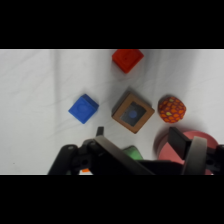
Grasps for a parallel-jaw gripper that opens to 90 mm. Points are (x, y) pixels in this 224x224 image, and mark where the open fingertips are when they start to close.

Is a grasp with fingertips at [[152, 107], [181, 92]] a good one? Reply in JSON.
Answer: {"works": false, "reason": "slips"}

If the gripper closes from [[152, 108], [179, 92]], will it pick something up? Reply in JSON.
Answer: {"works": false, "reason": "slips"}

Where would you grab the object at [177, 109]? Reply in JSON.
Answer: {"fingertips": [[161, 123], [179, 95]]}

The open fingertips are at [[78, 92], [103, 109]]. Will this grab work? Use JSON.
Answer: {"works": true}

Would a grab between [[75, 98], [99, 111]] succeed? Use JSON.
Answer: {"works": true}

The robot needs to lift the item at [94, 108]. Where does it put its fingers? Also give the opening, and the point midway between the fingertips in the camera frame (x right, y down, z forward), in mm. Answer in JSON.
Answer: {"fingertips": [[74, 99], [95, 116]], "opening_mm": 79, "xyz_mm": [-80, -16, 354]}

